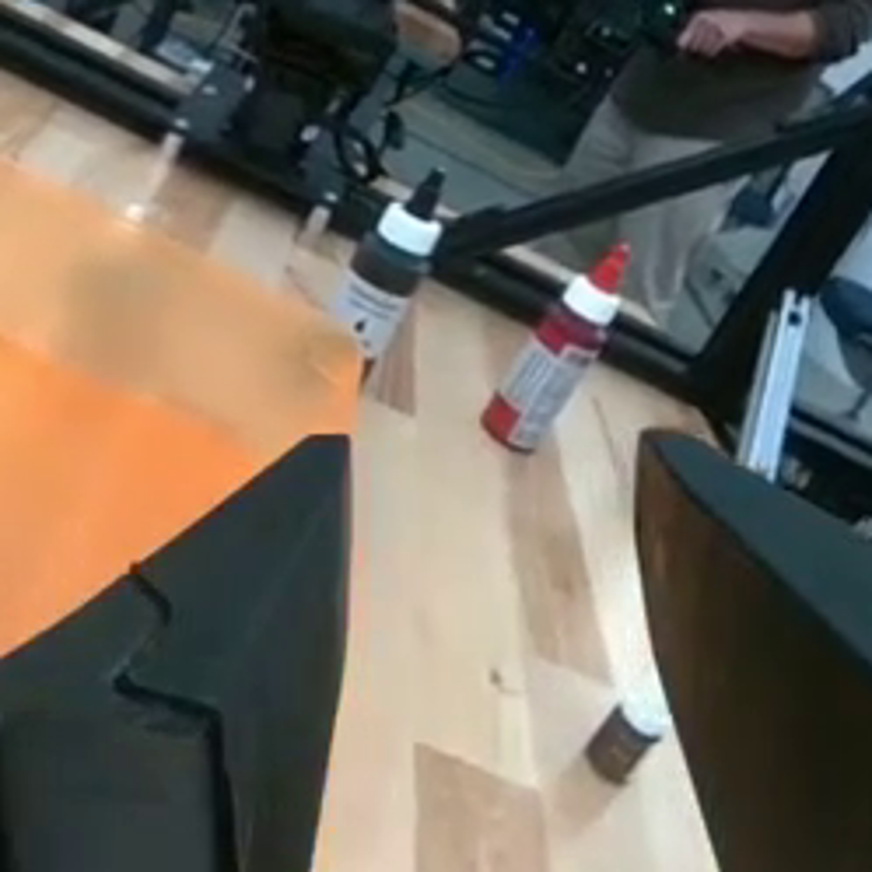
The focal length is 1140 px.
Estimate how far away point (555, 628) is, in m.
0.493
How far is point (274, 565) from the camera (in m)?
0.076
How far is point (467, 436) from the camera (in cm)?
61.4
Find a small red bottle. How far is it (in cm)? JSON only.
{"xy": [558, 355], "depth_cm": 60.5}
